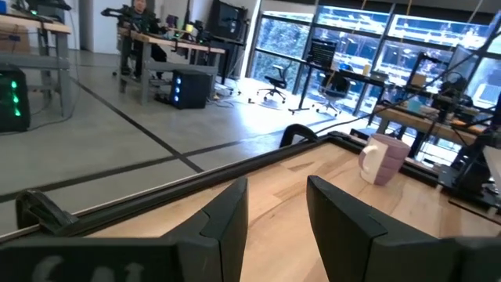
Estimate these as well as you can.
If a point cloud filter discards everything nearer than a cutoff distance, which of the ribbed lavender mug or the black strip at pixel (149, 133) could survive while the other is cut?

the black strip

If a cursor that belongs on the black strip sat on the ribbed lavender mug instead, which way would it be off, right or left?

right

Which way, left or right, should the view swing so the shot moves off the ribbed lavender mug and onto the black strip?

left

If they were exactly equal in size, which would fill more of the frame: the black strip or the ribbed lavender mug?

the ribbed lavender mug

